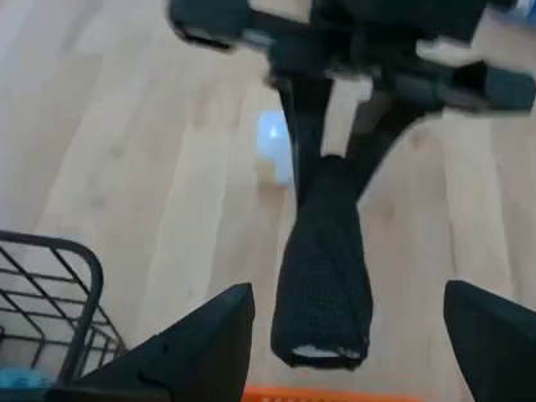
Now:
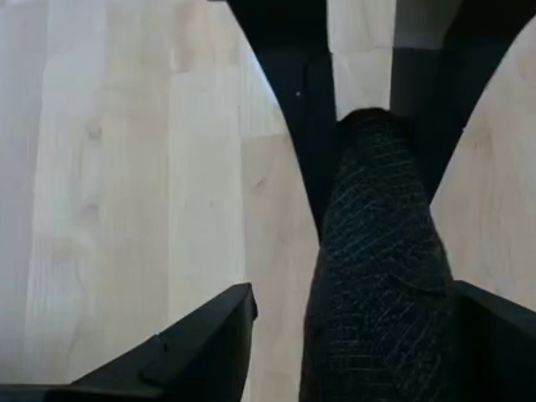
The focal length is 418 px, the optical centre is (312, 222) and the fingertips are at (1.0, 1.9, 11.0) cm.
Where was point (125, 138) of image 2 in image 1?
[140, 161]
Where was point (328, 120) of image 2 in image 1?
[316, 153]
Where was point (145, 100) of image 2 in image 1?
[163, 140]
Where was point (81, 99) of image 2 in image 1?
[112, 128]
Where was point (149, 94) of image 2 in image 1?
[167, 136]
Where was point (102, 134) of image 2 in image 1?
[122, 155]
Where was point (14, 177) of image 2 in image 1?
[40, 168]
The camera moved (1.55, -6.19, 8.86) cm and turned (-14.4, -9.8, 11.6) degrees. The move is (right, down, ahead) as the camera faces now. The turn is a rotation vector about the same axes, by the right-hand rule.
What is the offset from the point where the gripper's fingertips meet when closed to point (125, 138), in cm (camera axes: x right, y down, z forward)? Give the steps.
In image 1: (140, 161)
Lens distortion: small
Without the rotation = (140, 161) rotated by (14.4, 9.8, -11.6) degrees = (192, 85)
Parallax in x = 192 - 125 = 67 px
Pixels from centre = 192 - 312 = -120 px
Depth = (focal length * move right - pixels from centre * move ahead) / parallax = (418 * 1.55 - (-120) * 8.86) / 67 = (647.9 - (-1063.2)) / 67 = 1711.1 / 67 = 25.5 cm
Right of the camera = (x - centre x) * depth / focal length = (125 - 312) * 25.5 / 418 = -11.4 cm
Down from the camera = (y - centre y) * depth / focal length = (138 - 222) * 25.5 / 418 = -5.1 cm
From the fingertips = (right, down, depth) - fingertips = (-11.4, -5.1, 25.5) - (1.0, 1.9, 11.0) = (-12.4, -7.0, 14.5) cm
Between the fingers? no
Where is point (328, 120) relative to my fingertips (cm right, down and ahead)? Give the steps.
In image 1: (316, 153)
Lens distortion: small
Without the rotation = (316, 153) rotated by (14.4, 9.8, -11.6) degrees = (365, 30)
Parallax in y = 30 - 120 = -90 px
Pixels from centre = 30 - 222 = -192 px
Depth = (focal length * move down - pixels from centre * move ahead) / parallax = (418 * (-6.19) - (-192) * 8.86) / (-90) = (-2587.42 - (-1701.12)) / (-90) = -886.3 / (-90) = 9.8 cm
Right of the camera = (x - centre x) * depth / focal length = (328 - 312) * 9.8 / 418 = 0.4 cm
Down from the camera = (y - centre y) * depth / focal length = (120 - 222) * 9.8 / 418 = -2.4 cm
From the fingertips = (right, down, depth) - fingertips = (0.4, -2.4, 9.8) - (1.0, 1.9, 11.0) = (-0.6, -4.3, -1.2) cm
Between the fingers? no
